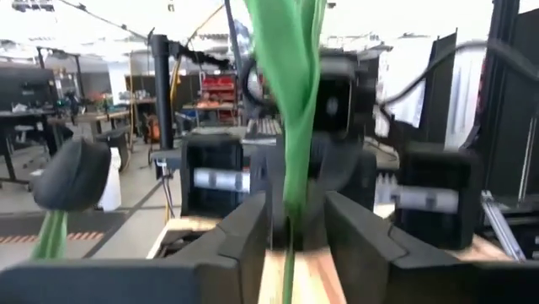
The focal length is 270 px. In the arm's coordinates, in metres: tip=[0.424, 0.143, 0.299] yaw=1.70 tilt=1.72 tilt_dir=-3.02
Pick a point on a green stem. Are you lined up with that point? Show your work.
Green stem: pixel (293, 168)
Where the gripper would land if it went straight down: (297, 214)
Offset right in the picture ≈ 0.000 m
Offset up in the picture ≈ -0.001 m
Picture right, in the arm's axes = (cos(yaw), sin(yaw)) = (cos(1.70), sin(1.70)) = (-0.129, 0.992)
Picture up, in the arm's axes = (-sin(yaw), cos(yaw)) = (-0.992, -0.129)
Move = offset right × picture right + offset up × picture up = 0.000 × (-0.129, 0.992) + (-0.001) × (-0.992, -0.129) = (0.001, 0.000) m
New position = tip + move = (0.424, 0.143) + (0.001, 0.000) = (0.425, 0.143) m
Distance to move = √(0.001² + 0.000²) = 0.001 m
Lined up (within 0.02 m)? 0.001 < 0.02, so yes
